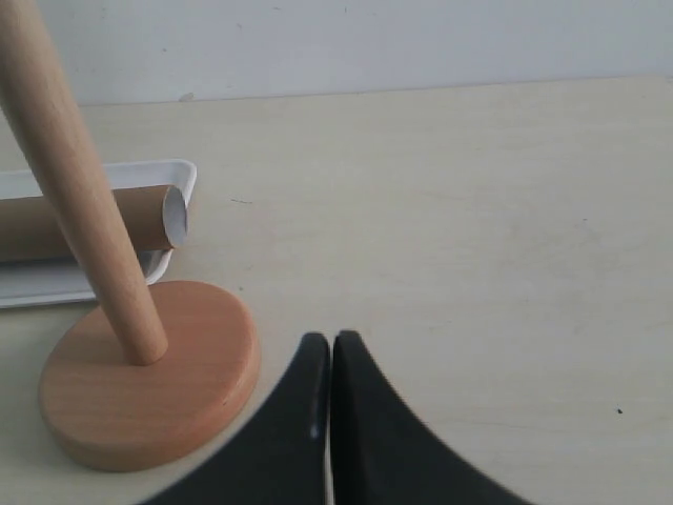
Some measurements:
> how far away is the spot at (632, 437) from the camera in this shot
269 mm
> Is it the case that the spot at (646, 235) lies farther from the camera than the spot at (597, 410)?
yes
> The spot at (403, 60) — depth?
627 mm
> What's the depth to the spot at (94, 158)?
229 mm
> For this image, determine the depth of the spot at (265, 446).
72 mm
